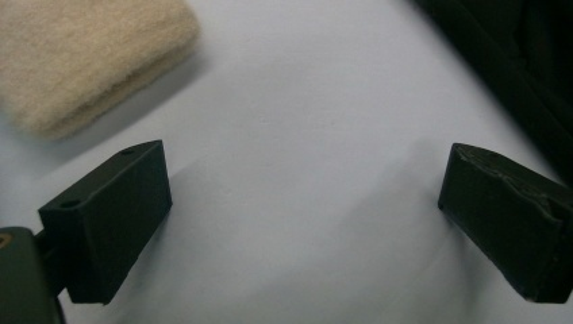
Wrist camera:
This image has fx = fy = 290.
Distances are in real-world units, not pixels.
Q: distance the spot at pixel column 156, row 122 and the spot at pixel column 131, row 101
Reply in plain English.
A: It's about 1.4 cm.
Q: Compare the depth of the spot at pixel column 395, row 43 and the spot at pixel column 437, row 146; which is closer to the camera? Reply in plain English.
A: That would be the spot at pixel column 437, row 146.
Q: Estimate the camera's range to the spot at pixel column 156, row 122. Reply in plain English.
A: The spot at pixel column 156, row 122 sits about 11.1 cm away.
